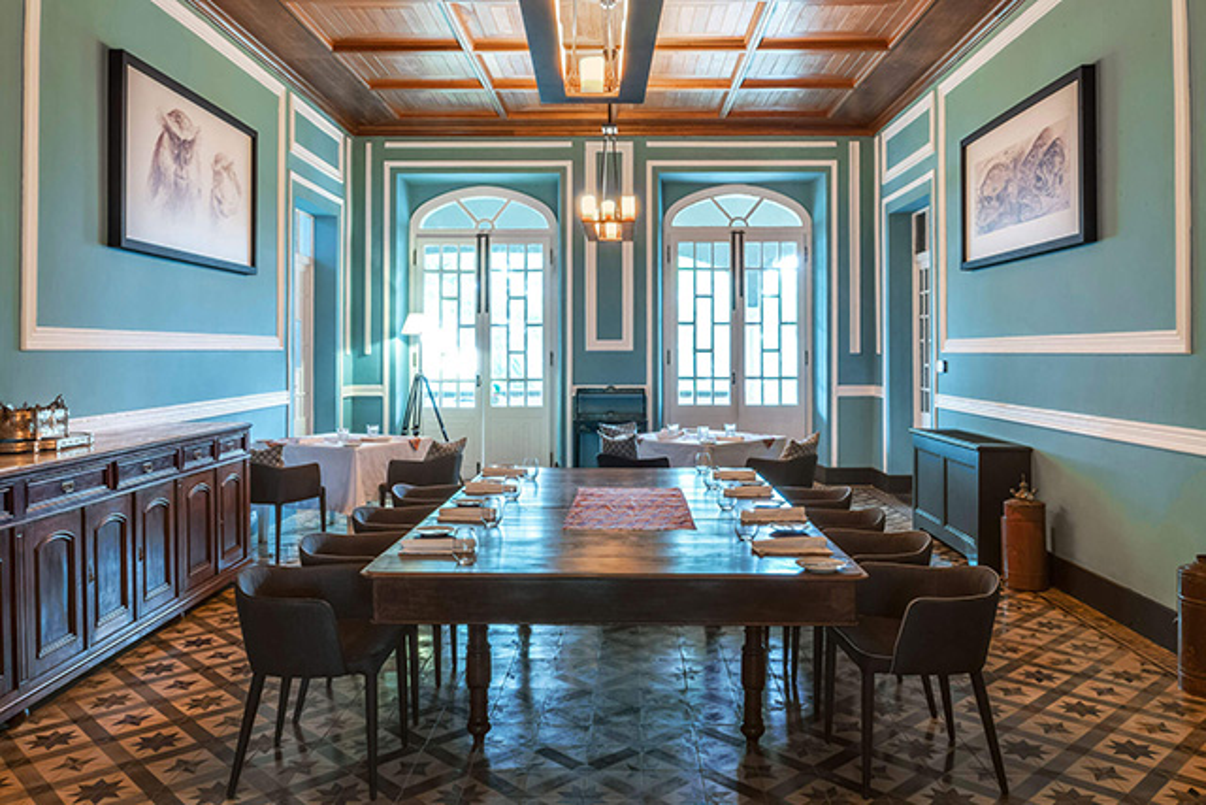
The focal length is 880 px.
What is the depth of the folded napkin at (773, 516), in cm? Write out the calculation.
Edge pixels: (739, 515), (806, 515)
Real span ≈ 26.2 cm
Span in the image = 806 − 739 = 67 px
Depth = focal length × real span / span in the image = 880 × 26.2 / 67 = 344.1 cm
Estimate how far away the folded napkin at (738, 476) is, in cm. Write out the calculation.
Edge pixels: (713, 475), (757, 475)
Real span ≈ 23.0 cm
Span in the image = 757 − 713 = 44 px
Depth = focal length × real span / span in the image = 880 × 23.0 / 44 = 460.0 cm
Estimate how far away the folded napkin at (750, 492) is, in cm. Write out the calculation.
Edge pixels: (723, 491), (772, 491)
Real span ≈ 22.4 cm
Span in the image = 772 − 723 = 49 px
Depth = focal length × real span / span in the image = 880 × 22.4 / 49 = 402.3 cm
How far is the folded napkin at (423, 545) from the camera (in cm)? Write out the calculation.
Edge pixels: (399, 546), (455, 546)
Real span ≈ 18.8 cm
Span in the image = 455 − 399 = 56 px
Depth = focal length × real span / span in the image = 880 × 18.8 / 56 = 295.4 cm
